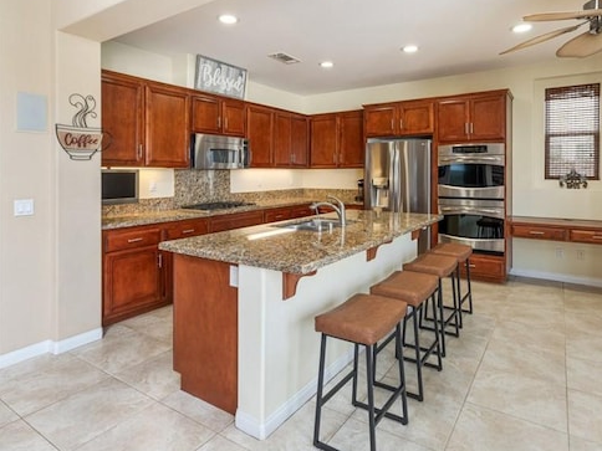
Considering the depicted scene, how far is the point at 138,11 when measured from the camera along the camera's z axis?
270 centimetres

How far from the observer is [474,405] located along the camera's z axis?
2.35 meters

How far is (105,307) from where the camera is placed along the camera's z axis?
11.9 ft

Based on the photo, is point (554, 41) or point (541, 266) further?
point (541, 266)

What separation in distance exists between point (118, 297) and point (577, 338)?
397cm

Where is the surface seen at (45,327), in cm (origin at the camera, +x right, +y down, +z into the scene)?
(-194, 78, 318)

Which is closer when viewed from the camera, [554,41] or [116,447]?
[116,447]

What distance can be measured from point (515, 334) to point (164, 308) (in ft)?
10.8

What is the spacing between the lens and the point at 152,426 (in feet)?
7.26

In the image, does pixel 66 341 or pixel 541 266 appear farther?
pixel 541 266

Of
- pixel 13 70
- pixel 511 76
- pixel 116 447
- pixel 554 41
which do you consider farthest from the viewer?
pixel 511 76

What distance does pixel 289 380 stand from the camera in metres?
2.30

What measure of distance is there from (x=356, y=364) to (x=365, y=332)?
42cm

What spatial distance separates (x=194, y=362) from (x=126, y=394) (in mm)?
500

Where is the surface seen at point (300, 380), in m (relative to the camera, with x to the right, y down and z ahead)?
(0.00, 0.92, 2.40)

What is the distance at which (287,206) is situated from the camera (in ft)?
19.1

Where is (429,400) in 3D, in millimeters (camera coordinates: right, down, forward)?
(773, 1053, 2411)

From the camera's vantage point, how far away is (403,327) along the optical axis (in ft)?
8.61

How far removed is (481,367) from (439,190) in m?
2.84

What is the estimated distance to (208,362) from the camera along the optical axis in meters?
2.40

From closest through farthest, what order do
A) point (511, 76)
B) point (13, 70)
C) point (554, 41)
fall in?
1. point (13, 70)
2. point (554, 41)
3. point (511, 76)

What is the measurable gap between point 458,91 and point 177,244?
15.2 feet

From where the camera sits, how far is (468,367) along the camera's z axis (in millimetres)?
2834
